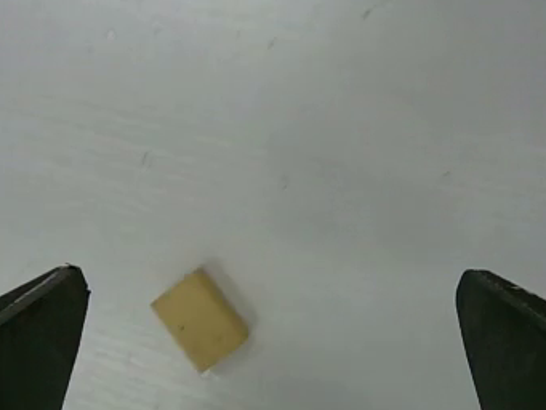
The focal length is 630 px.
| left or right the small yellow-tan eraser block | left |
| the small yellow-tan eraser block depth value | 236 mm |
